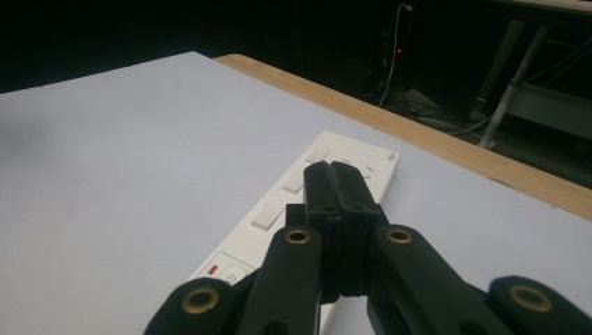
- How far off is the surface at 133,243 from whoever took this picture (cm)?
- 22.9 cm
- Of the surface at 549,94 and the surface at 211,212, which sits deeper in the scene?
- the surface at 549,94
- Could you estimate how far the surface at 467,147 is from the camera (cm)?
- 41.1 cm
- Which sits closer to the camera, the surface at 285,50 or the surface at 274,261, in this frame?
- the surface at 274,261
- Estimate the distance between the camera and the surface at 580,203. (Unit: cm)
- 33.0 cm
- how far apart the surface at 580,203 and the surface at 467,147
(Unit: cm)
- 13.1 cm
